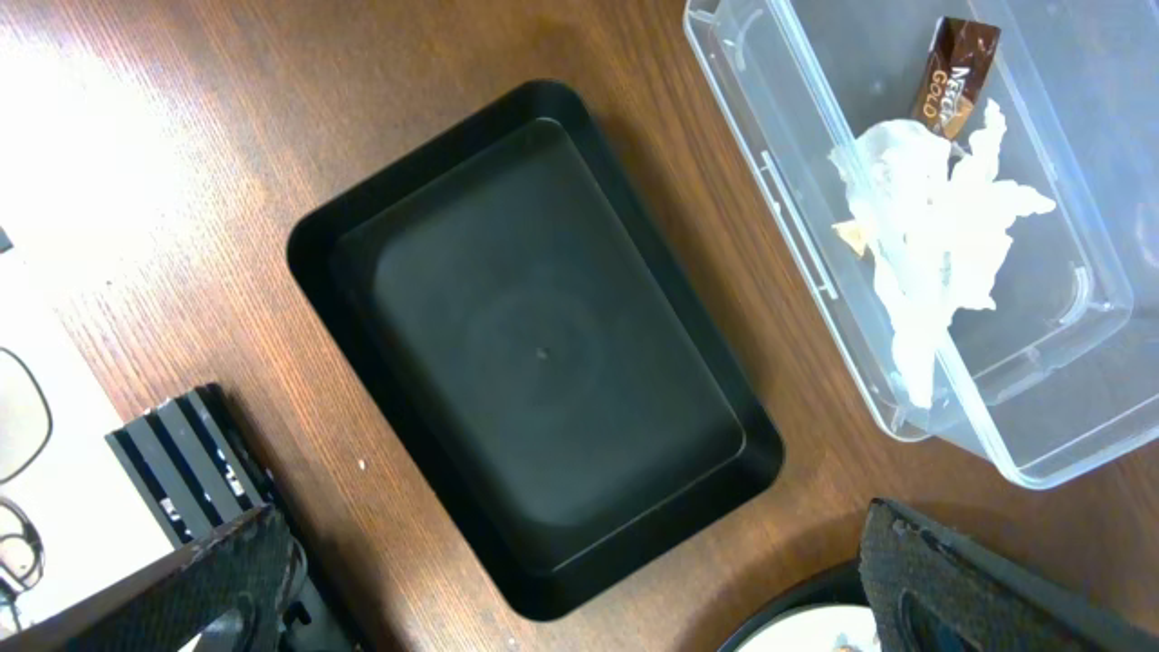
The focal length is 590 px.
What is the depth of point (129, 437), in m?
0.335
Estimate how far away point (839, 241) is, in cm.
36.0
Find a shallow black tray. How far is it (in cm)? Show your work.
Pixel: (484, 268)
Endpoints: (415, 152), (661, 551)
Apparent size = sqrt((661 - 415)^2 + (551 - 152)^2) = 469 px
Actual size ≈ 28.4 cm
Distance = focal length * actual size / apparent size = 590 * 28.4 / 469 = 35.7 cm
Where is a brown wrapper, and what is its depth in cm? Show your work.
Pixel: (964, 46)
Endpoints: (927, 68), (981, 86)
Apparent size = sqrt((981 - 927)^2 + (86 - 68)^2) = 57 px
Actual size ≈ 3.4 cm
Distance = focal length * actual size / apparent size = 590 * 3.4 / 57 = 35.2 cm
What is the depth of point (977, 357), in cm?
38.8
